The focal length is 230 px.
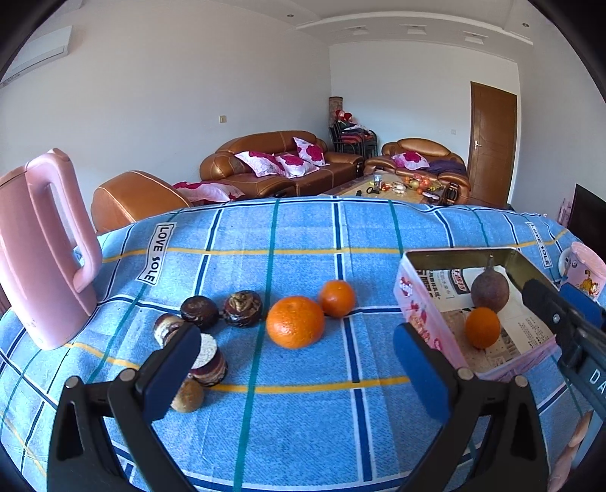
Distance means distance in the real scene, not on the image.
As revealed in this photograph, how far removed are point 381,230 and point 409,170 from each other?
118.87 inches

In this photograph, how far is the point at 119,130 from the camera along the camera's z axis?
1.343m

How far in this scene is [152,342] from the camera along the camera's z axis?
0.180 meters

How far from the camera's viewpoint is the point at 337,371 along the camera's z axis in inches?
6.32

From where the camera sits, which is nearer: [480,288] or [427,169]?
[480,288]

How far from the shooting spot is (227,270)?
0.256m

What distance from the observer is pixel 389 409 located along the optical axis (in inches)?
5.04

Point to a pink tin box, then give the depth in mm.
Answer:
(424, 314), 163 mm

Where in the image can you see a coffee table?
(386,187)

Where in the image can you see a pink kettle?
[42, 250]

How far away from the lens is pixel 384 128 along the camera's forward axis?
134.58 inches

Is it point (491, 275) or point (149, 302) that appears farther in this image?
point (149, 302)

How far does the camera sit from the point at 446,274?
0.236 m

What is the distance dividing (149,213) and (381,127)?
401.0 cm

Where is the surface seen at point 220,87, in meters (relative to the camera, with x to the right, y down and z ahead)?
(-0.853, -1.923, 1.978)

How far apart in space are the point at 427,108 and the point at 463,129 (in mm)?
695

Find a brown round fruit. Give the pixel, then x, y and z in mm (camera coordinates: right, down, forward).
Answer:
(489, 290), at (194, 32, 170)

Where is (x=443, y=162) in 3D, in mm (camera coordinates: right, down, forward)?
(2108, -1387, 2628)

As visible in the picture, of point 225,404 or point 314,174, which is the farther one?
point 314,174

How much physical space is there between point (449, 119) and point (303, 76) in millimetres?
2519

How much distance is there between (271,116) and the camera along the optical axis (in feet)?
8.917
